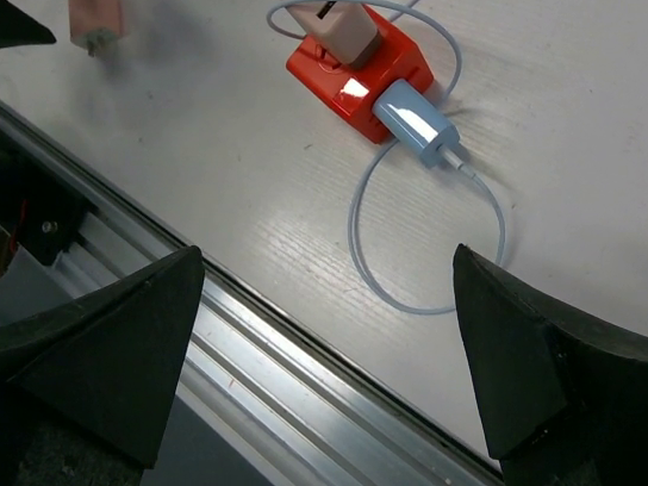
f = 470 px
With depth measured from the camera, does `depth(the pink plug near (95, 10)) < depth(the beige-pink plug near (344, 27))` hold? no
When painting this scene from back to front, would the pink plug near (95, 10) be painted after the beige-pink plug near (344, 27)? no
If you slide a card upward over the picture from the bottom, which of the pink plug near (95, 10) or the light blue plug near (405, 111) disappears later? the pink plug
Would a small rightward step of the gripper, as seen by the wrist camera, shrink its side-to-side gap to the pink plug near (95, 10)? no
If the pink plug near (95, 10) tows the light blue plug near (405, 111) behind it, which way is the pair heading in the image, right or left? left
